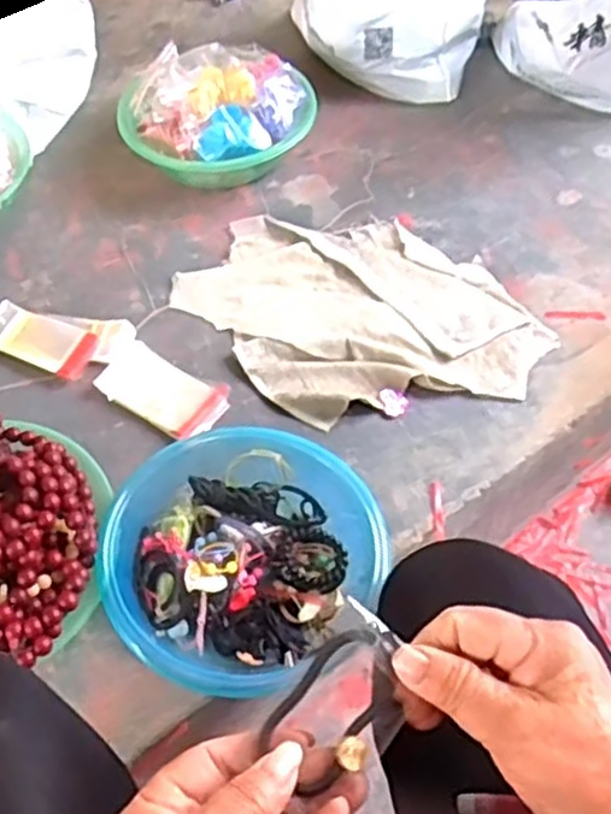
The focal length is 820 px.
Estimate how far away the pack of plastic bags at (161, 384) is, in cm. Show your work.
Edge pixels: (108, 363), (218, 420)
True span ≈ 12.4 cm
Span in pixels = √((218 - 108)² + (420 - 363)²) = 124 px
Depth = focal length × true span / span in pixels = 820 × 12.4 / 124 = 82.0 cm
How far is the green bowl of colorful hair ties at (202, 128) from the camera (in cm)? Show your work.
Edge pixels: (116, 113), (317, 113)
True span ≈ 25.1 cm
Span in pixels = 317 - 116 = 201 px
Depth = focal length × true span / span in pixels = 820 × 25.1 / 201 = 102.4 cm
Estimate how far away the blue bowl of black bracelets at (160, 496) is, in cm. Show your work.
Edge pixels: (97, 557), (392, 557)
True span ≈ 24.5 cm
Span in pixels = 392 - 97 = 295 px
Depth = focal length × true span / span in pixels = 820 × 24.5 / 295 = 68.1 cm
